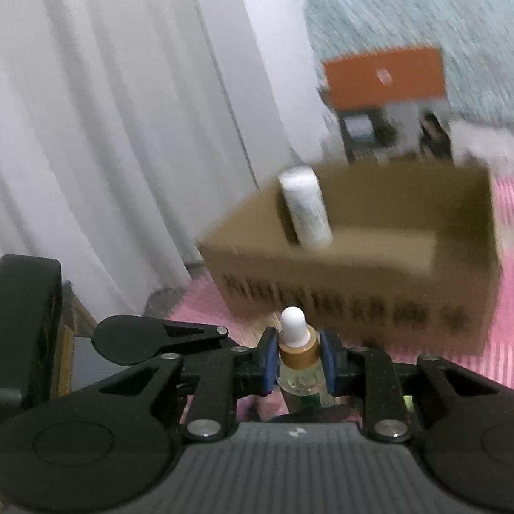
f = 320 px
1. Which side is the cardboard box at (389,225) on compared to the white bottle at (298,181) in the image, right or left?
right
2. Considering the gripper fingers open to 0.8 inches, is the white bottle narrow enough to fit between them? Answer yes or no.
No.
